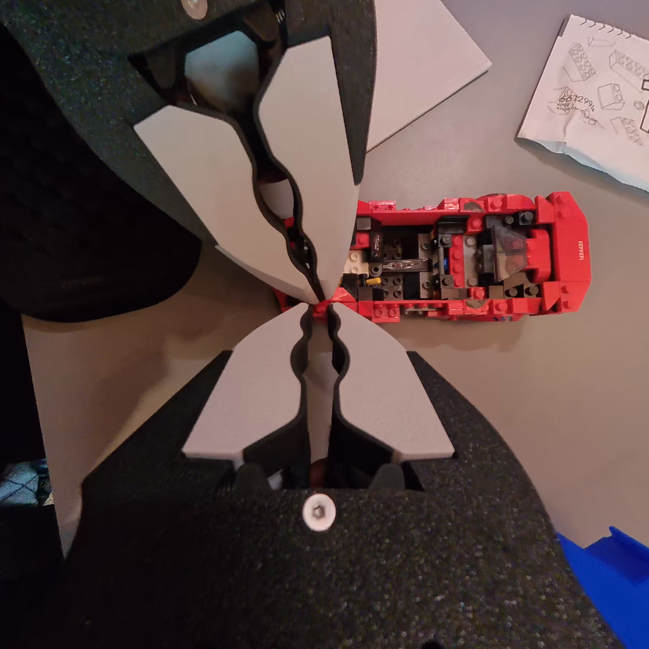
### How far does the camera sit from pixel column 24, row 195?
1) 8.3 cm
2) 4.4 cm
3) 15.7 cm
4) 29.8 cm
3) 15.7 cm

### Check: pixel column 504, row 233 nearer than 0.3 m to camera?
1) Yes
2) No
1) Yes

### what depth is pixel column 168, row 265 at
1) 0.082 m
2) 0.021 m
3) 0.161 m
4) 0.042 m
3) 0.161 m

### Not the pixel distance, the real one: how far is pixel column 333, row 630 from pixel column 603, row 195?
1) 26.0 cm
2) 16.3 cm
1) 26.0 cm

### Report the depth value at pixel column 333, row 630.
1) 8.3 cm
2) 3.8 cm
2) 3.8 cm

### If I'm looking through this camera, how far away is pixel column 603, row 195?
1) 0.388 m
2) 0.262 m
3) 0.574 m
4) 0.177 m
4) 0.177 m

